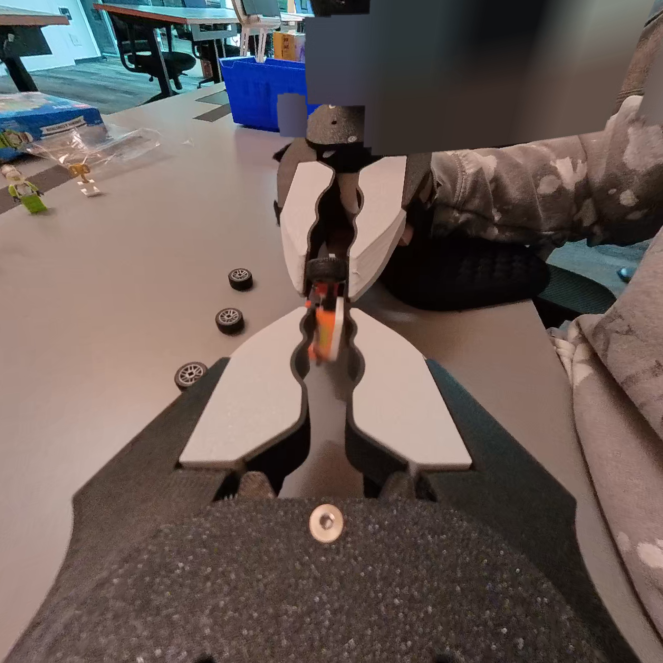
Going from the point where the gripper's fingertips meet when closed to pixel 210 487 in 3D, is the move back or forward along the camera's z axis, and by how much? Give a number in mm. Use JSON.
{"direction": "back", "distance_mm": 86}

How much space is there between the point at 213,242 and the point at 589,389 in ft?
1.161

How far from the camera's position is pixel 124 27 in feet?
7.768

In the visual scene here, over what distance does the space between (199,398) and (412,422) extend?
0.192 ft

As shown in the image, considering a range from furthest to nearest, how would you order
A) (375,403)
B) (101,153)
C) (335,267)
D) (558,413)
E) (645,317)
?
(101,153), (558,413), (645,317), (335,267), (375,403)

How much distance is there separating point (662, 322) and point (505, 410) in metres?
0.100

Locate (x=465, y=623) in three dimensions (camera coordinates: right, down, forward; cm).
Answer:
(1.9, 4.1, 3.9)

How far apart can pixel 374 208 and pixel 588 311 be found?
360 millimetres

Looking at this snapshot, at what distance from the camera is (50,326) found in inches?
8.21

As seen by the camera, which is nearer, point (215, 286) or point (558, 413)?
point (558, 413)

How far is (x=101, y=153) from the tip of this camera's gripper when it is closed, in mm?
480

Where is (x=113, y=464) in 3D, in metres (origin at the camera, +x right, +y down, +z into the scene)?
(-0.048, 0.029, 0.061)

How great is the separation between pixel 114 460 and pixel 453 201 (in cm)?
30.1

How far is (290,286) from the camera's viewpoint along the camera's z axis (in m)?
0.264

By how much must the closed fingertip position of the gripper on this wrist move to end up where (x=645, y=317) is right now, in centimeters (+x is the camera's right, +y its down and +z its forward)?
(19.7, 0.0, 2.9)

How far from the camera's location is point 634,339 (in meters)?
0.176

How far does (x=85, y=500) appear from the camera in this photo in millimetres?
131

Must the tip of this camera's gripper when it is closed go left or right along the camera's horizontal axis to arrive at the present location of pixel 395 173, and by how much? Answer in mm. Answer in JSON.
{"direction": "right", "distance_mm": 38}

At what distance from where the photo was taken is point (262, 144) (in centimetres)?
53.1

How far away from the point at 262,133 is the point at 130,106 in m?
3.775

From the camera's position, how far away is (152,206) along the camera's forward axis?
0.338 m

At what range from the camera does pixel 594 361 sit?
209 millimetres

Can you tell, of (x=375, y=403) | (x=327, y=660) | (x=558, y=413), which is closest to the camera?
(x=327, y=660)

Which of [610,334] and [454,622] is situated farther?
[610,334]

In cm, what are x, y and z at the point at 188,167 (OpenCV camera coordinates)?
(-21.9, -25.2, 42.6)

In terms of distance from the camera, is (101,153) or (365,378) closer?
(365,378)

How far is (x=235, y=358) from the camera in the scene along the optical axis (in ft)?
0.305
